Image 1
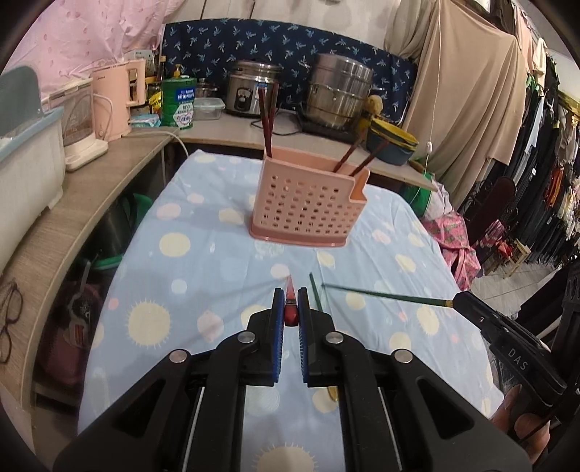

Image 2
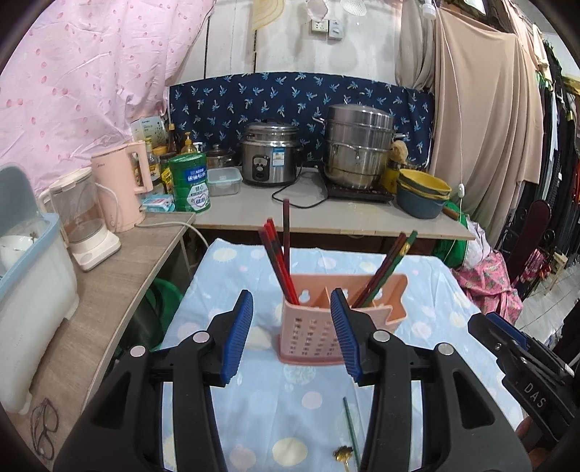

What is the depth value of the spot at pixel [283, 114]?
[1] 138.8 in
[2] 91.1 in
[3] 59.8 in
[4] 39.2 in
[4]

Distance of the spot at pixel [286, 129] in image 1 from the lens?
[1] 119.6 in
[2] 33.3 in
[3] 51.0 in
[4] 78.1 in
[2]

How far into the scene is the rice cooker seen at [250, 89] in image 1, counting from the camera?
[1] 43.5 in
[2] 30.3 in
[2]

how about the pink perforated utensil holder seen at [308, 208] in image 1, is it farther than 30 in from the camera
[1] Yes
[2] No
[2]

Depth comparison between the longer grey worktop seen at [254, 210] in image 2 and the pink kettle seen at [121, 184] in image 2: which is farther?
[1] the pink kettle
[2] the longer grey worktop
[2]

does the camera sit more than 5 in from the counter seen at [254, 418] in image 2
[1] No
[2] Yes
[2]

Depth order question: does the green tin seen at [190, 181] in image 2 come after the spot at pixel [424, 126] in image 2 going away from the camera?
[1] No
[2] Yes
[1]

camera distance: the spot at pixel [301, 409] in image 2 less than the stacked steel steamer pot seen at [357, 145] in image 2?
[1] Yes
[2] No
[1]

